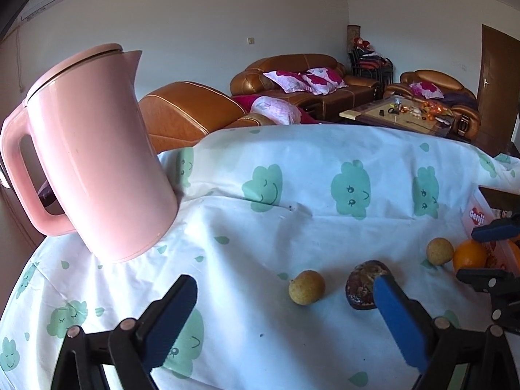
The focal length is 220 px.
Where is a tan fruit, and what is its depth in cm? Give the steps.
Position in the image: (307, 287)
Edge pixels: (290, 299), (322, 277)
Size in the image = sqrt((322 - 290)**2 + (299 - 277)**2) = 39 px
Physical size ~ 2.7 cm
Distance from the camera = focal length * physical size / size in the image = 220 * 2.7 / 39 = 15.2 cm
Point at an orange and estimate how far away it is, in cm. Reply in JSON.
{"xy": [469, 254], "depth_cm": 14.4}
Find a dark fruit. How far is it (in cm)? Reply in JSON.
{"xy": [363, 282], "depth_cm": 14.7}
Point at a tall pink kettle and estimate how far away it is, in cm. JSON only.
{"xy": [98, 162], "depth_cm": 14.5}
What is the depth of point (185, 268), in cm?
18.3
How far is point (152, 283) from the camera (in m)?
0.174
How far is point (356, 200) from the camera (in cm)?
23.3
